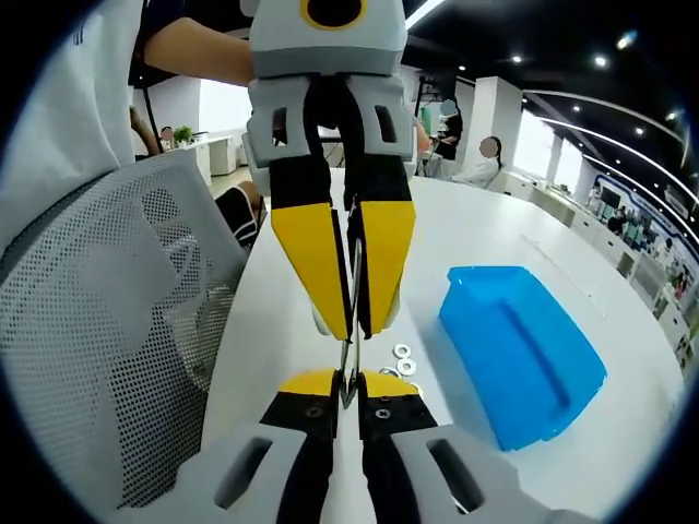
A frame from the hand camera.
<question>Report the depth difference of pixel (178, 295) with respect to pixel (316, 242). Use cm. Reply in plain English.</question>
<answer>In this image, pixel (178, 295) is behind pixel (316, 242) by roughly 10.5 cm.</answer>
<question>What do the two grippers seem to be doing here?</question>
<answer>They seem to be handling a thin metal piece between their tips, close to some metal washers.</answer>
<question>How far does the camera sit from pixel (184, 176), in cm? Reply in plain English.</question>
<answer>The distance from the camera to pixel (184, 176) is 18.3 cm.</answer>
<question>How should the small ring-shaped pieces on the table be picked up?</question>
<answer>Gently pinch by the edges</answer>
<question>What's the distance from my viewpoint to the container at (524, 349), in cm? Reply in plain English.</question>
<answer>The camera sees the container at (524, 349) at a depth of 17.7 cm.</answer>
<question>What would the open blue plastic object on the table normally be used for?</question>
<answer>It is normally used for holding or sorting small items.</answer>
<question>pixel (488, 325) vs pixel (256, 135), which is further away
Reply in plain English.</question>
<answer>Comparing how far pixel (488, 325) and pixel (256, 135) are from the camera, the farther is pixel (488, 325).</answer>
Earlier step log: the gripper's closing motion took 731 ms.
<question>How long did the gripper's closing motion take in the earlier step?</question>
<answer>The gripper's closing motion took 731 ms.</answer>
